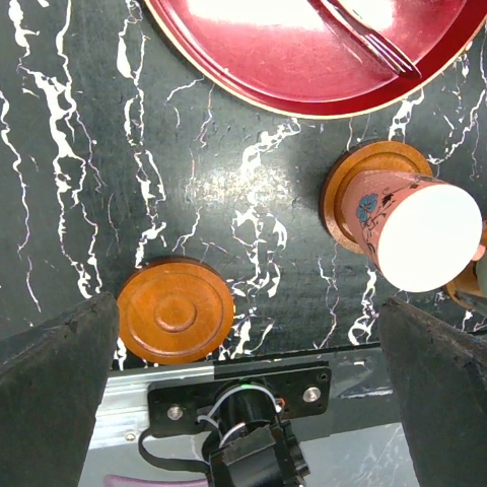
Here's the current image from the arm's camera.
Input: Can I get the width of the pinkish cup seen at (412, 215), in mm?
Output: It measures about 74 millimetres.
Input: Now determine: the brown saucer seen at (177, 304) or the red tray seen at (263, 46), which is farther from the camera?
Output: The brown saucer, it's more distant.
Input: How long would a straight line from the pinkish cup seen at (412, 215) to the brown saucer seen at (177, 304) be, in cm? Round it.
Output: Approximately 22 centimetres.
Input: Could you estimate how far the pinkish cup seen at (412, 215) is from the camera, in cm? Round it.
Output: About 30 centimetres from the camera.
